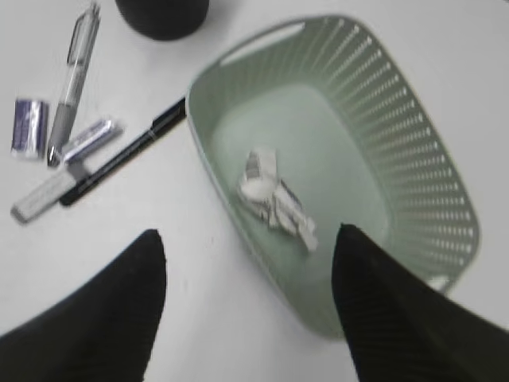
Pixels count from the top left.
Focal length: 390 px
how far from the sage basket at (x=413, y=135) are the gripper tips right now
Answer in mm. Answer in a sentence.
That's about 216 millimetres.
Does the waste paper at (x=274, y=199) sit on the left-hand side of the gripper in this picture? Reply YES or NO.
NO
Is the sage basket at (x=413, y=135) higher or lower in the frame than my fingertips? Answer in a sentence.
In the frame, the sage basket at (x=413, y=135) appears higher than the fingertips.
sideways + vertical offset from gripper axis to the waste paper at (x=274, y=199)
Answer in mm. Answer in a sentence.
Go 22 millimetres right and 75 millimetres down.
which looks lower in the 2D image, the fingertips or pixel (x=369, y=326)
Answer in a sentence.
Pixel (x=369, y=326) is lower in the 2D image.
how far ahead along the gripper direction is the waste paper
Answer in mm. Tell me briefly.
181 millimetres.
